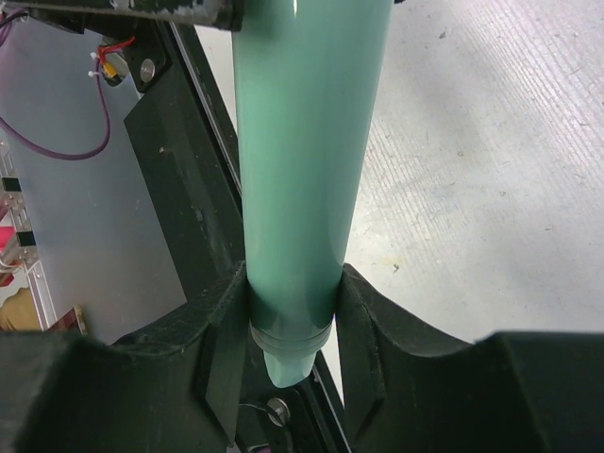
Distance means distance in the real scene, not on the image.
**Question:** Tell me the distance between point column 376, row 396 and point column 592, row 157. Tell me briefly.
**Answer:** 26.0 cm or so.

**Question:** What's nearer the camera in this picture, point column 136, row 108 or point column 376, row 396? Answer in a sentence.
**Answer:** The nearer one is point column 376, row 396.

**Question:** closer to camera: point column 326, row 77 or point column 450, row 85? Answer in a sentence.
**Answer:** Point column 326, row 77 is nearer.

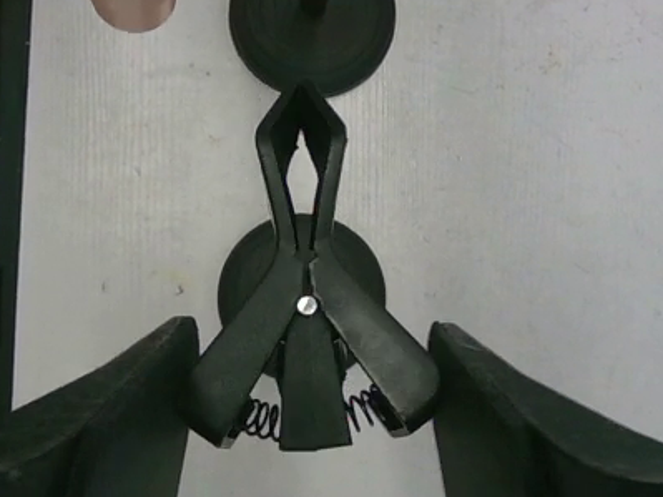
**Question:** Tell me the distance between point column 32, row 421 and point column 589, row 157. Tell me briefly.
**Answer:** 42.8 cm or so.

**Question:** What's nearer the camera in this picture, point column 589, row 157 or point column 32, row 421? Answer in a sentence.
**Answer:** The nearer one is point column 32, row 421.

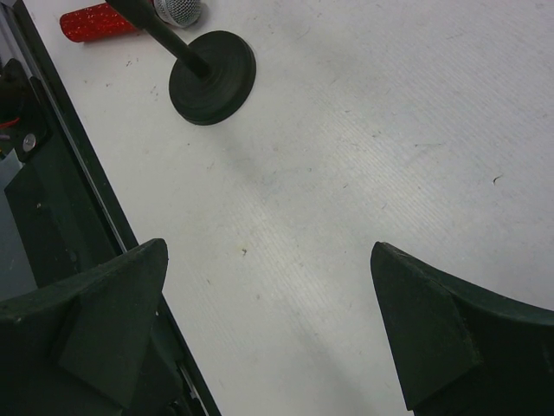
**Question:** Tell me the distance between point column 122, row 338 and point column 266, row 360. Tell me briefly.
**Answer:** 22.8 cm or so.

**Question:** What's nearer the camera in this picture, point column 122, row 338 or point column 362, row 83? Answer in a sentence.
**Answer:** The nearer one is point column 122, row 338.

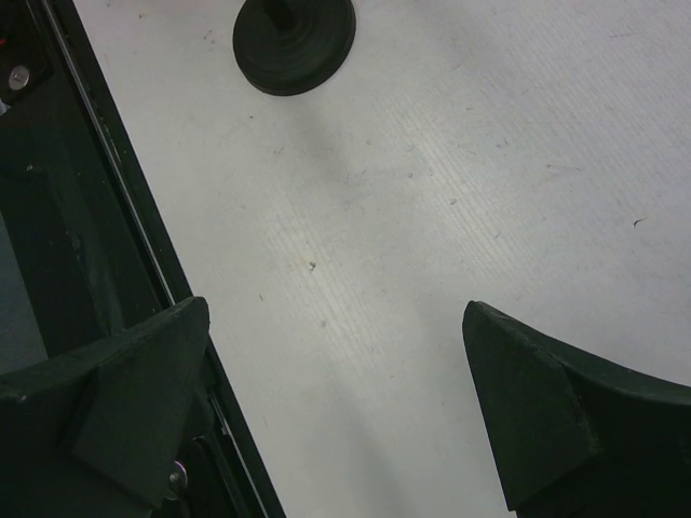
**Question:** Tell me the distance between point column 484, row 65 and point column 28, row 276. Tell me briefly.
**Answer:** 46.3 cm or so.

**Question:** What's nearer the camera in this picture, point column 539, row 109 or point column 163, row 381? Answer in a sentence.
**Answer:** The nearer one is point column 163, row 381.

